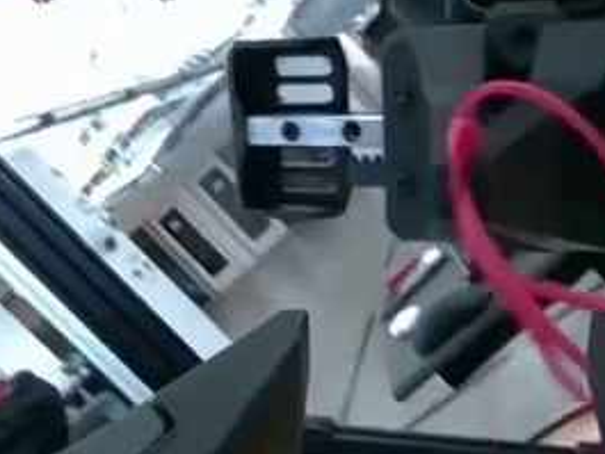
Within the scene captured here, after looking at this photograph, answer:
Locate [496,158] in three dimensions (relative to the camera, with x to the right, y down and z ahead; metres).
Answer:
(0.041, -0.014, 0.153)

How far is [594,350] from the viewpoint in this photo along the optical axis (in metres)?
0.100

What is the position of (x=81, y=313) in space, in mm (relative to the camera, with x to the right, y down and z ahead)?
(-163, 65, 575)

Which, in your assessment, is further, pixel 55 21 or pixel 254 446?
pixel 55 21

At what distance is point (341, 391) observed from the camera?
373.4 cm

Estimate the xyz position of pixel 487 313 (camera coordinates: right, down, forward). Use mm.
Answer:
(228, 106, 891)

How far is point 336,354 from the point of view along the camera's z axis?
4022 millimetres

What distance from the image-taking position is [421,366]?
2.999ft

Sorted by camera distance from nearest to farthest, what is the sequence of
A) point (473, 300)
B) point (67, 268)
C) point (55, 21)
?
point (67, 268) < point (473, 300) < point (55, 21)

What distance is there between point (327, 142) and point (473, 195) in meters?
0.082

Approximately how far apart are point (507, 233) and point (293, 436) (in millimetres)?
77

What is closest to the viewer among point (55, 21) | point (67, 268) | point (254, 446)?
point (254, 446)

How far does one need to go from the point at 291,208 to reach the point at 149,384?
38.6 cm

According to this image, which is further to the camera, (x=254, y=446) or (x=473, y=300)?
(x=473, y=300)

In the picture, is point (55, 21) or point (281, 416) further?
point (55, 21)

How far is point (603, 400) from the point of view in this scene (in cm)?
9.6

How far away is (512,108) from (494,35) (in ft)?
0.095

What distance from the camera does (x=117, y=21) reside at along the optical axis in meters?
4.136

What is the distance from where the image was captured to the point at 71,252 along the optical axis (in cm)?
57.2

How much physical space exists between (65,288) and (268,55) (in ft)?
1.270

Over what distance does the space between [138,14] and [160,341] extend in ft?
12.781

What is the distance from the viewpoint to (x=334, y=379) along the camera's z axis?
384.5cm

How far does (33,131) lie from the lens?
162.87 inches
